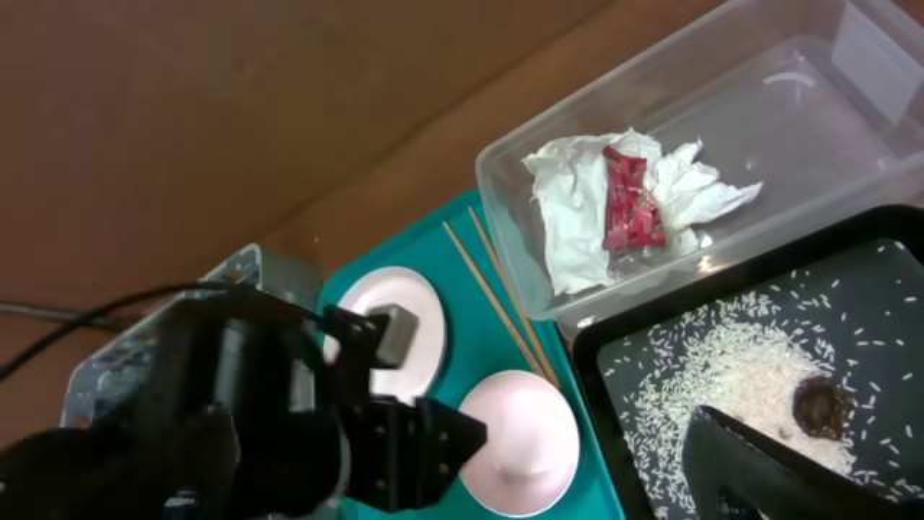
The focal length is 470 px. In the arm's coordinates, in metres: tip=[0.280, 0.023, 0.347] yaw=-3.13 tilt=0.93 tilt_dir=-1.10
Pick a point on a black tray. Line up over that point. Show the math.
Black tray: pixel (848, 246)
Going straight down, the gripper lands at: (680, 438)
Error right in the picture: about 0.142 m
Error up in the picture: about 0.137 m
Picture right, in the arm's axes = (cos(yaw), sin(yaw)) = (cos(-3.13), sin(-3.13)) = (-1.000, -0.012)
Picture up, in the arm's axes = (-sin(yaw), cos(yaw)) = (0.012, -1.000)
Move = error right * picture right + error up * picture up = 0.142 * (-1.000, -0.012) + 0.137 * (0.012, -1.000) = (-0.140, -0.139) m
Target = tip + move = (0.280, 0.023) + (-0.140, -0.139) = (0.140, -0.116) m
Distance to move = sqrt((-0.140)^2 + (-0.139)^2) = 0.197 m
Lined up before moving (within 0.02 m)? 0.197 >= 0.02, so no
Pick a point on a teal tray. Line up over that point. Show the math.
Teal tray: pixel (482, 353)
Going straight down, the gripper lands at: (680, 438)
Error right in the picture: about -0.183 m
Error up in the picture: about 0.086 m
Picture right, in the arm's axes = (cos(yaw), sin(yaw)) = (cos(-3.13), sin(-3.13)) = (-1.000, -0.012)
Picture up, in the arm's axes = (-sin(yaw), cos(yaw)) = (0.012, -1.000)
Move = error right * picture right + error up * picture up = -0.183 * (-1.000, -0.012) + 0.086 * (0.012, -1.000) = (0.184, -0.084) m
Target = tip + move = (0.280, 0.023) + (0.184, -0.084) = (0.464, -0.061) m
Distance to move = sqrt(0.184^2 + (-0.084)^2) = 0.202 m
Lined up before moving (within 0.02 m)? 0.202 >= 0.02, so no
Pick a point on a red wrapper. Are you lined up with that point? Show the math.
Red wrapper: pixel (633, 215)
Going straight down, the gripper lands at: (680, 438)
Error right in the picture: about -0.006 m
Error up in the picture: about 0.184 m
Picture right, in the arm's axes = (cos(yaw), sin(yaw)) = (cos(-3.13), sin(-3.13)) = (-1.000, -0.012)
Picture up, in the arm's axes = (-sin(yaw), cos(yaw)) = (0.012, -1.000)
Move = error right * picture right + error up * picture up = -0.006 * (-1.000, -0.012) + 0.184 * (0.012, -1.000) = (0.008, -0.184) m
Target = tip + move = (0.280, 0.023) + (0.008, -0.184) = (0.288, -0.161) m
Distance to move = sqrt(0.008^2 + (-0.184)^2) = 0.184 m
Lined up (within 0.02 m)? 0.184 >= 0.02, so no
